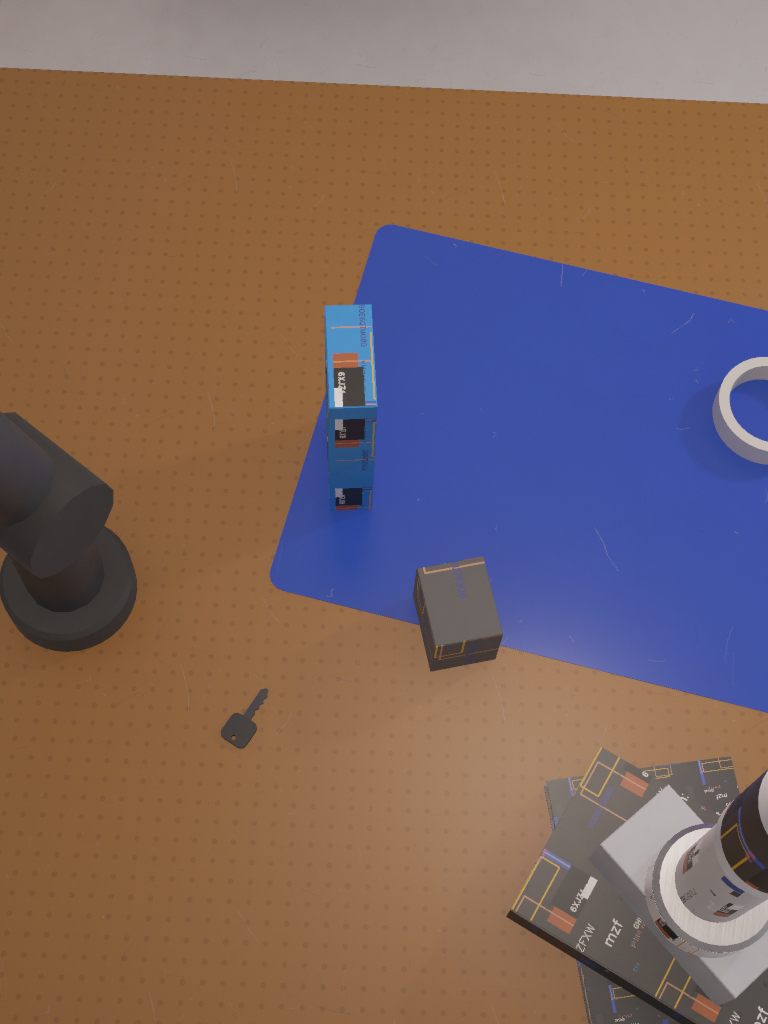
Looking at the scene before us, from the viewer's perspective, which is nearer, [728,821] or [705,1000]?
[728,821]

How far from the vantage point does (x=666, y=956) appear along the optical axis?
1.021 metres

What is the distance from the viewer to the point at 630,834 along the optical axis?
1002 mm

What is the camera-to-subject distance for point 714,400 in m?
1.262

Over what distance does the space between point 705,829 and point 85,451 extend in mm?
600

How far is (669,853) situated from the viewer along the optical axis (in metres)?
0.963

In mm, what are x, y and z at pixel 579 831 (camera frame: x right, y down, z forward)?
(144, 235, 1056)

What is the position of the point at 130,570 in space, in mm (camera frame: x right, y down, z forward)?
(-203, 47, 1148)

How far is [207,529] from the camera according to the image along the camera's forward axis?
3.937 ft

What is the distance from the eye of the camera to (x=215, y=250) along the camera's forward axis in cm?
131.5

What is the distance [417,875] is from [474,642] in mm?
182

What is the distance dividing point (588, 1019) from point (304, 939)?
0.216 meters

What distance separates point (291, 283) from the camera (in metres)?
1.303

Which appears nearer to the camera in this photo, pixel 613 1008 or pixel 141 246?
pixel 613 1008

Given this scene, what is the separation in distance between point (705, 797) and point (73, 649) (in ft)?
1.670

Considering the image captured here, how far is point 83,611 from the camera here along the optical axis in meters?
1.130

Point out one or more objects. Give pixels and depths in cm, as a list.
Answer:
- box (350,405): 104.5 cm

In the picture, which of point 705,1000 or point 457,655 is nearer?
point 705,1000
